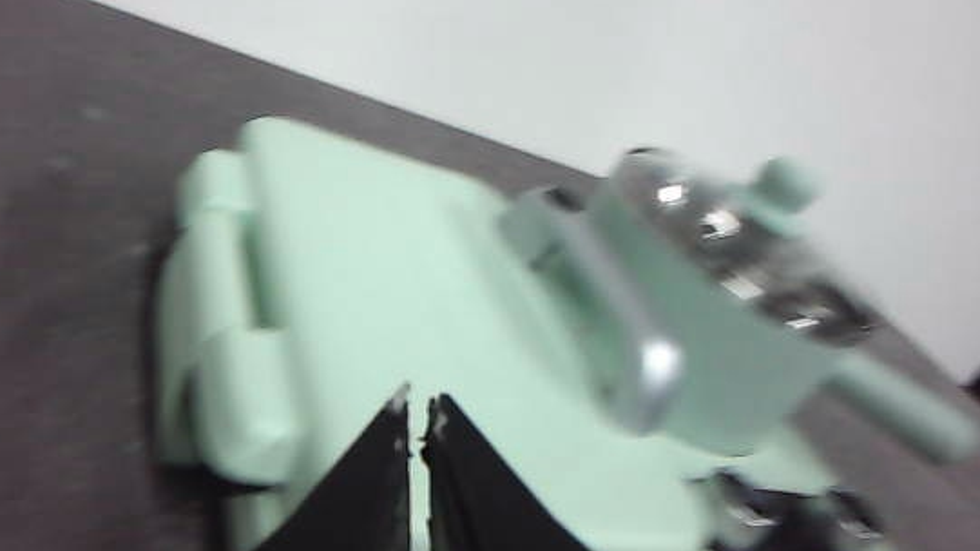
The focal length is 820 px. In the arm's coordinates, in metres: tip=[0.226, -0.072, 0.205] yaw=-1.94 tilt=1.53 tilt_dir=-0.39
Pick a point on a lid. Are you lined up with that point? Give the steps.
Lid: at (741, 232)
Going straight down, the gripper lands: below the picture
Gap right in the picture ≈ 0.195 m
Gap up in the picture ≈ 0.296 m
Picture right, in the arm's axes = (cos(yaw), sin(yaw)) = (cos(-1.94), sin(-1.94)) = (-0.361, -0.933)
Picture up, in the arm's axes = (-sin(yaw), cos(yaw)) = (0.933, -0.361)
Move = gap right × picture right + gap up × picture up = 0.195 × (-0.361, -0.933) + 0.296 × (0.933, -0.361) = (0.206, -0.289) m
Goal = tip + move = (0.226, -0.072) + (0.206, -0.289) = (0.432, -0.361) m
Length of the move = √(0.206² + (-0.289)²) = 0.355 m
Lined up (within 0.02 m)? 0.355 ≥ 0.02, so no
